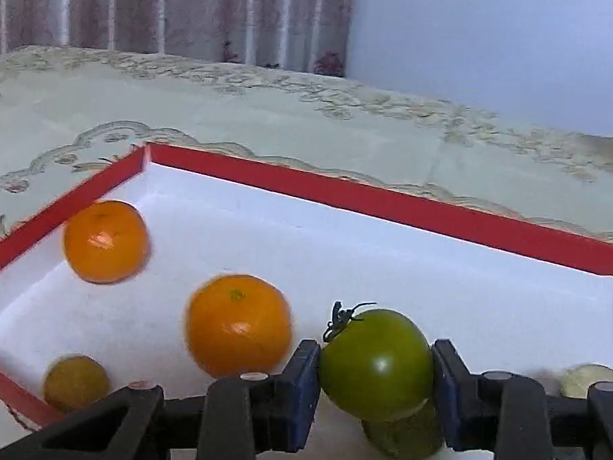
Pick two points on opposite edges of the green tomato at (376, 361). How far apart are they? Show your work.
Real size ≈ 3.0 cm
Endpoints: (369, 421), (384, 309)
Apparent size = sqrt((384 - 369)^2 + (421 - 309)^2) = 113 px
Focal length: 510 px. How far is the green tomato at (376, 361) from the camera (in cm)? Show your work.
Depth = focal length * real size / apparent size = 510 * 3.0 / 113 = 13.5 cm
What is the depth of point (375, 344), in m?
0.126
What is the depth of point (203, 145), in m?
0.388
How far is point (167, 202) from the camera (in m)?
0.300
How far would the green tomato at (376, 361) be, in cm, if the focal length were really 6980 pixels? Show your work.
Depth = focal length * real size / apparent size = 6980 * 3.0 / 113 = 185.3 cm
